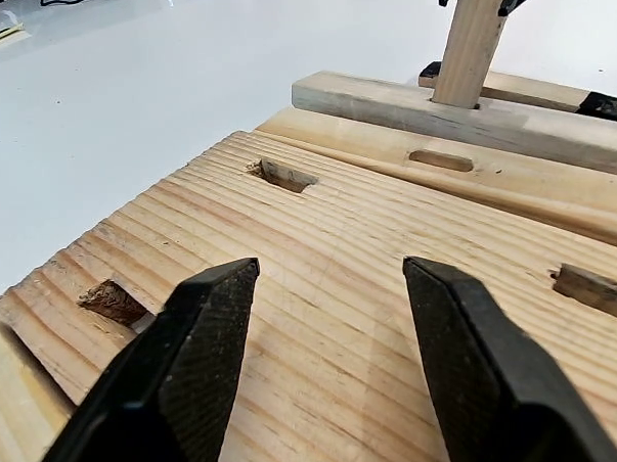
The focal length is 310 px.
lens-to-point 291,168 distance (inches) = 7
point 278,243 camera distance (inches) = 5
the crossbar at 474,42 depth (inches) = 7
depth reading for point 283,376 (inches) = 4
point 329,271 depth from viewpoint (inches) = 5
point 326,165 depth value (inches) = 7
